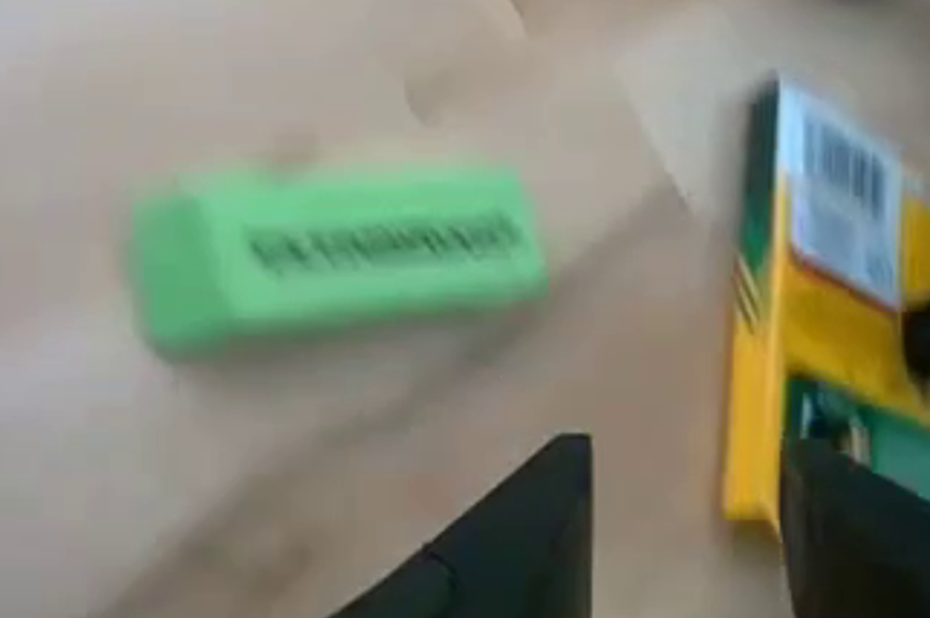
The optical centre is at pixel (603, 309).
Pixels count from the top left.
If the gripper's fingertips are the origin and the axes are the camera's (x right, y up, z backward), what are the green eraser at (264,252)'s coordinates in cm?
(-5.5, 2.7, -1.4)

